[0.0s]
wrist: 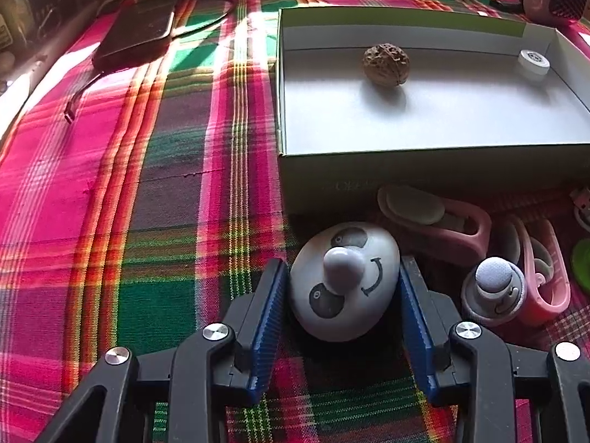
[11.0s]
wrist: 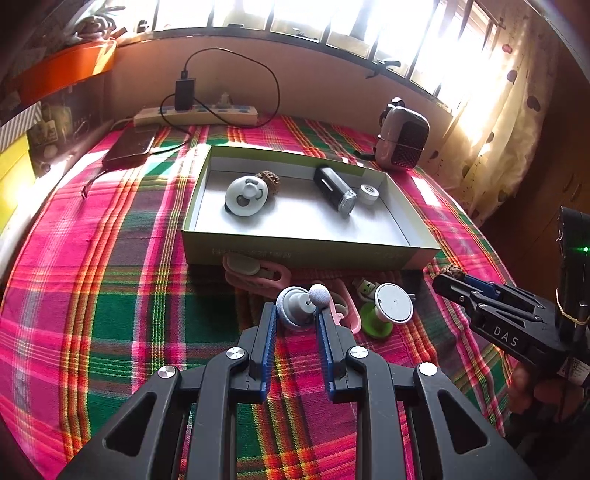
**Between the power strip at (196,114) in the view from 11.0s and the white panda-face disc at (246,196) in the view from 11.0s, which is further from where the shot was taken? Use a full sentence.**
Of the two, the white panda-face disc at (246,196) in the view from 11.0s and the power strip at (196,114) in the view from 11.0s, the farther is the power strip.

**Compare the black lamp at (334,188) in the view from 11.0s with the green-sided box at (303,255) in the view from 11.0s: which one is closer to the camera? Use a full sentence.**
Between the green-sided box at (303,255) in the view from 11.0s and the black lamp at (334,188) in the view from 11.0s, the nearer to the camera turns out to be the green-sided box.

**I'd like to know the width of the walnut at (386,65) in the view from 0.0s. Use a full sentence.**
The span of the walnut at (386,65) in the view from 0.0s from edge to edge is 2.8 centimeters.

